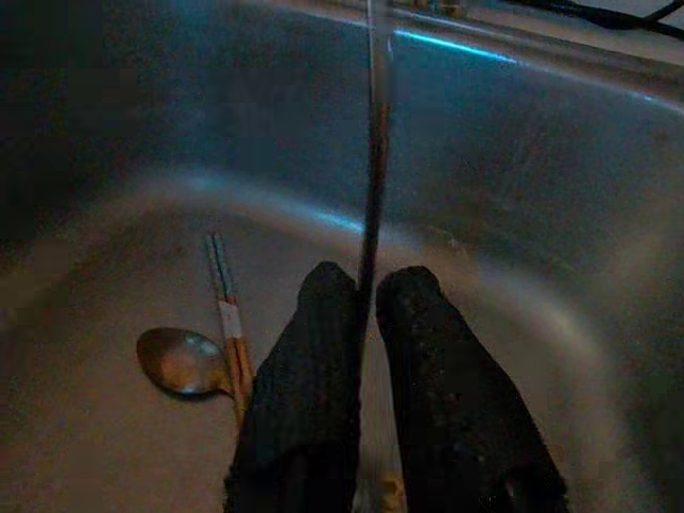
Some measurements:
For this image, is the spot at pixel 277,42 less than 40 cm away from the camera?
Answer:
Yes
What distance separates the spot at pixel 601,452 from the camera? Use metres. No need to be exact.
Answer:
0.26 m
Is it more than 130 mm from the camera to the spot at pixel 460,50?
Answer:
Yes
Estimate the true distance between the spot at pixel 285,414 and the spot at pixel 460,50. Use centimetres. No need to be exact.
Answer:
26 cm
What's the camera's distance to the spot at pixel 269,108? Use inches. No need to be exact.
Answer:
12 in
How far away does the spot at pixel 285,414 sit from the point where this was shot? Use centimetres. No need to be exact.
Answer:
6 cm
